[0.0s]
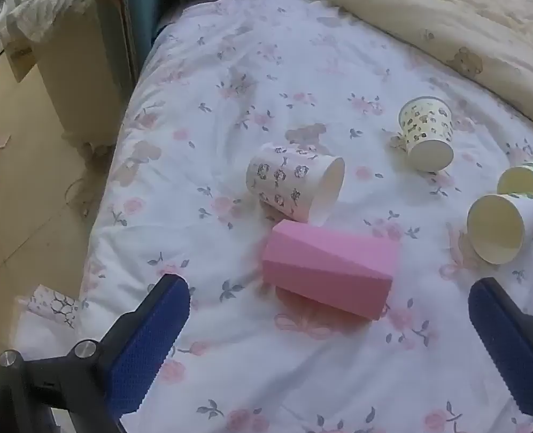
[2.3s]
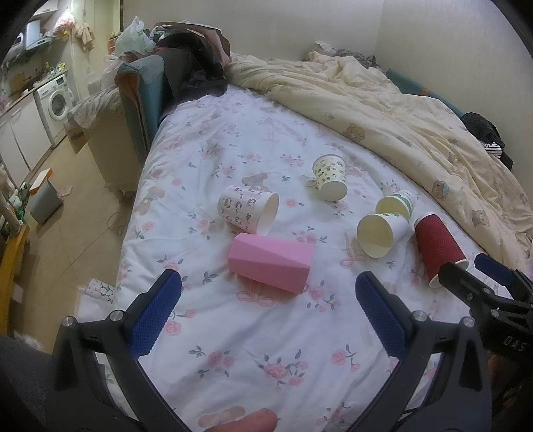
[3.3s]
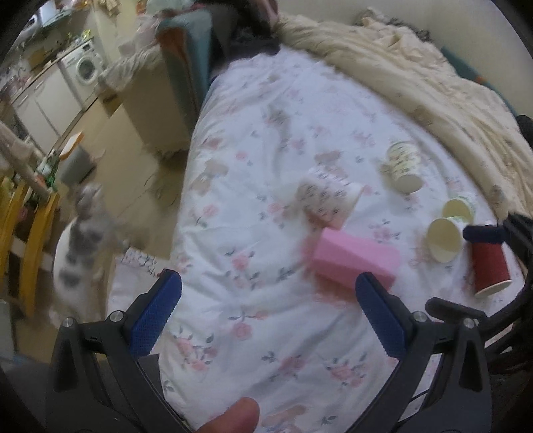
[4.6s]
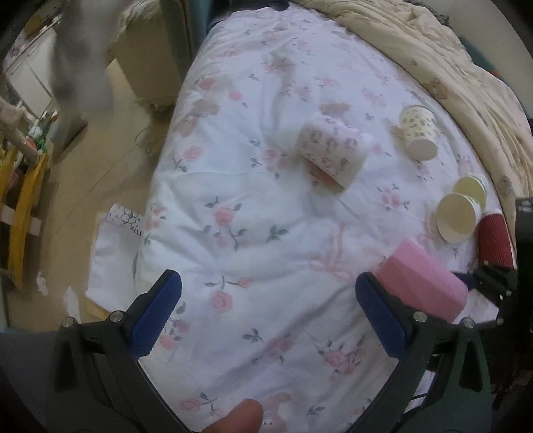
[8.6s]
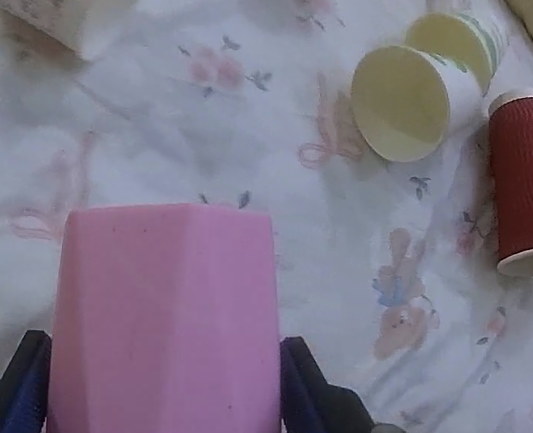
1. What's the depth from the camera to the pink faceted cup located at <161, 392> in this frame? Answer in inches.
3.2
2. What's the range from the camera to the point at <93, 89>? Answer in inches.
8.6
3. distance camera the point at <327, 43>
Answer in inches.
11.8
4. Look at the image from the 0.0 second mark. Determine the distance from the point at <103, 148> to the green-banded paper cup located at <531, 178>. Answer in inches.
44.8
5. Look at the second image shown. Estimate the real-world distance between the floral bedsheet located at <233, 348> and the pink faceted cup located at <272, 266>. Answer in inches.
4.3
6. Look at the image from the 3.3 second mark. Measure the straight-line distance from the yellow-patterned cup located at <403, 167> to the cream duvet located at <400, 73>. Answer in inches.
15.1
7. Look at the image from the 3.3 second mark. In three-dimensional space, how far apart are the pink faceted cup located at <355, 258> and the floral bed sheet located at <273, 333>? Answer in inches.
4.8
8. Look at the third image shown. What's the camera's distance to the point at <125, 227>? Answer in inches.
31.0
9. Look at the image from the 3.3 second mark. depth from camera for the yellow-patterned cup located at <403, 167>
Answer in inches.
11.0
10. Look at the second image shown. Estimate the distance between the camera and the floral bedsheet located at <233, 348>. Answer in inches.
7.6
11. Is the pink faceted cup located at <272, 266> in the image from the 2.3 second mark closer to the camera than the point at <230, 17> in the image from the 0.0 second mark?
Yes
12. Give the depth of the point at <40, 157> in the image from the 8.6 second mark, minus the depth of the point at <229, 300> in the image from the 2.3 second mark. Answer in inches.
-1.5
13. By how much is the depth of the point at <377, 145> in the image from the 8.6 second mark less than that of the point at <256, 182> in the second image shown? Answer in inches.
3.9
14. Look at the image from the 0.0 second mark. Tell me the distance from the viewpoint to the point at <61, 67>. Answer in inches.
26.1
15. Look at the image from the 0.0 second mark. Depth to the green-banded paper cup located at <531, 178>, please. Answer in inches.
10.6
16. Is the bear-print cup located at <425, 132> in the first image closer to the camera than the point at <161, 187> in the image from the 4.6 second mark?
No
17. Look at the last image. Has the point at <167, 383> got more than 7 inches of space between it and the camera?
No
